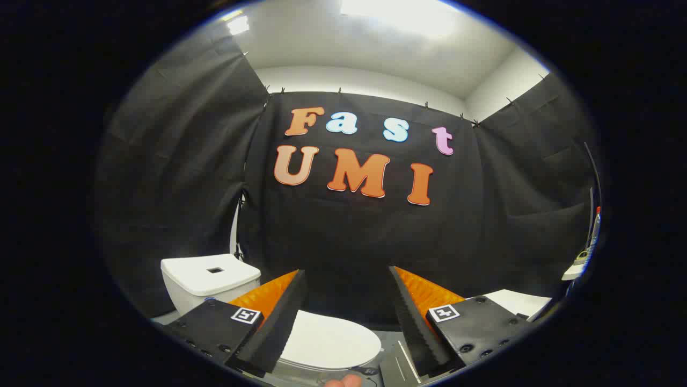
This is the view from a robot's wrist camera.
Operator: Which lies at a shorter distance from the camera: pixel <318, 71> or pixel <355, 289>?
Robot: Pixel <355, 289>.
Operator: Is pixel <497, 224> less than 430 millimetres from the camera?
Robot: Nope.
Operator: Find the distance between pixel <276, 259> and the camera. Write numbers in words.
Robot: One thousand ninety-two millimetres.
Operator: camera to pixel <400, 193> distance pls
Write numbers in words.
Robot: One thousand one hundred fourteen millimetres.
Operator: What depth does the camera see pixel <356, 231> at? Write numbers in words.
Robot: One thousand one hundred three millimetres.
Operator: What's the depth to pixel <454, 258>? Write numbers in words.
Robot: One thousand thirty-one millimetres.
